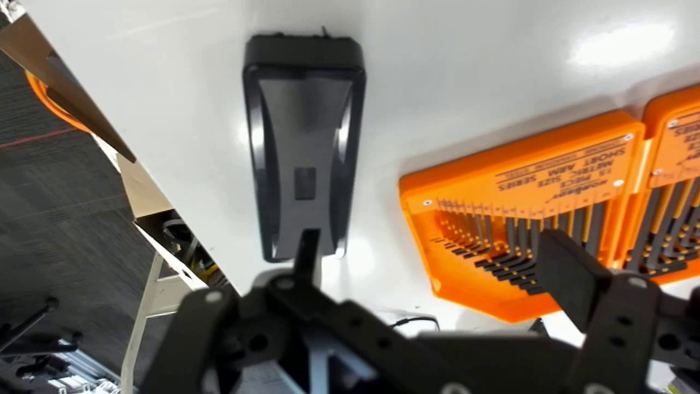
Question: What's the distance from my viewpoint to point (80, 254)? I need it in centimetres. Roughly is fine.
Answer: 180 centimetres

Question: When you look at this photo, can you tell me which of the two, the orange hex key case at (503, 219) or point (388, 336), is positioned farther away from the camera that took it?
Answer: The orange hex key case at (503, 219)

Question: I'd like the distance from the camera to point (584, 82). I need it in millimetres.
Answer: 205 millimetres

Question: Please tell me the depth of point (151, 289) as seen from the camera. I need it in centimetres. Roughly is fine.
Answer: 130 centimetres

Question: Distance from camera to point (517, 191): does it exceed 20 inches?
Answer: No

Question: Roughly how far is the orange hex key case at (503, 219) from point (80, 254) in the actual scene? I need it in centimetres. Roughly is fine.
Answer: 204 centimetres

